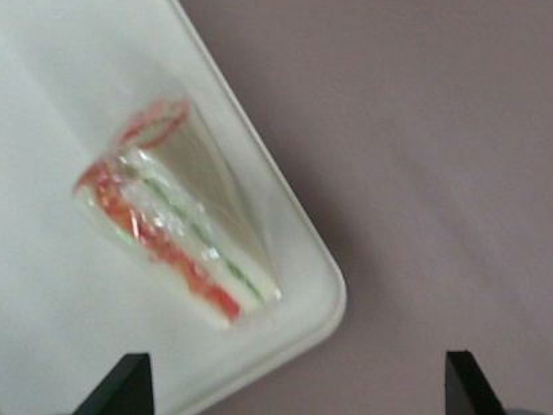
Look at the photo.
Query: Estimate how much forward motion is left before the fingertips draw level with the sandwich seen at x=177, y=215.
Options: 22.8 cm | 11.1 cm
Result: 11.1 cm
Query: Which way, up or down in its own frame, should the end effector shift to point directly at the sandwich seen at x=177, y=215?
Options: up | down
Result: up
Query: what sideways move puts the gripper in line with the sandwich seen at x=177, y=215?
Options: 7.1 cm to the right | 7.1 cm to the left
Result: 7.1 cm to the left
